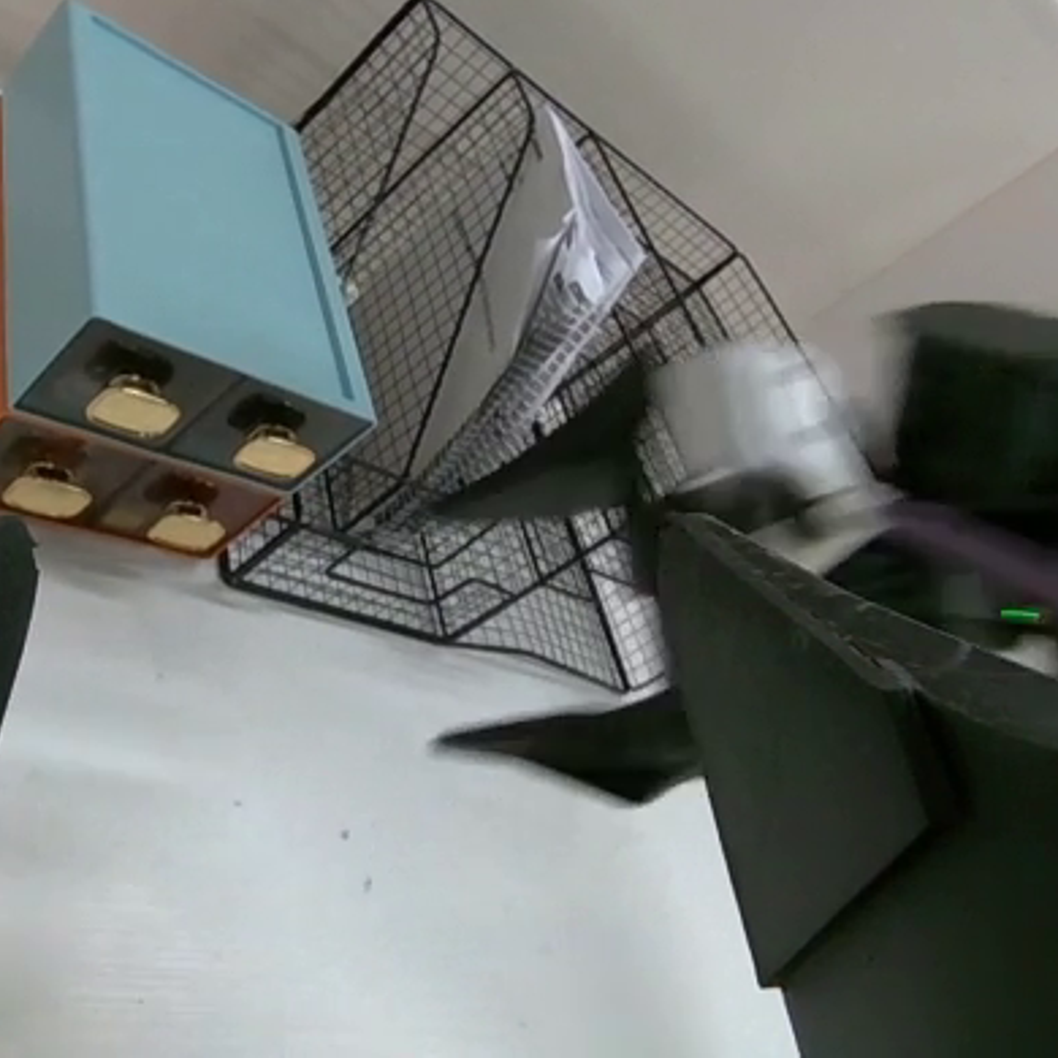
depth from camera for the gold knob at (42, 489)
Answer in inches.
19 inches.
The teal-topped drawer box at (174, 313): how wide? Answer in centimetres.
17 centimetres.
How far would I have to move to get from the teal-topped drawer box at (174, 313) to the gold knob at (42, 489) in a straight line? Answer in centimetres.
11 centimetres.
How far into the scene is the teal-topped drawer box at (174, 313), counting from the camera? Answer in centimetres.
46 centimetres.
